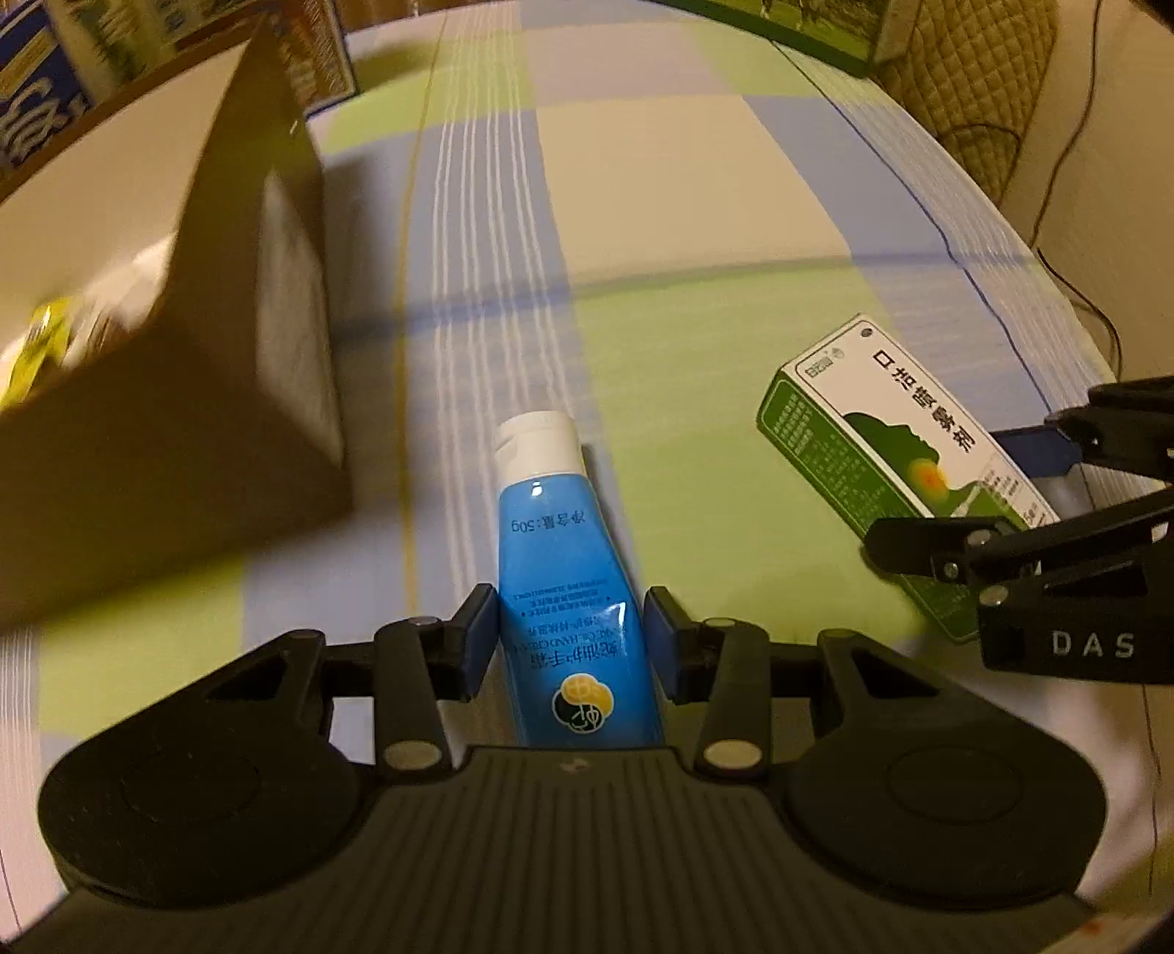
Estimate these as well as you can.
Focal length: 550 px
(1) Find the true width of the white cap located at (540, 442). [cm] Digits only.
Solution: 2.7
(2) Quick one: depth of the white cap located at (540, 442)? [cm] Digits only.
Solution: 16.8
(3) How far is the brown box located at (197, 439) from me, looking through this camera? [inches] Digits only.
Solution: 4.6
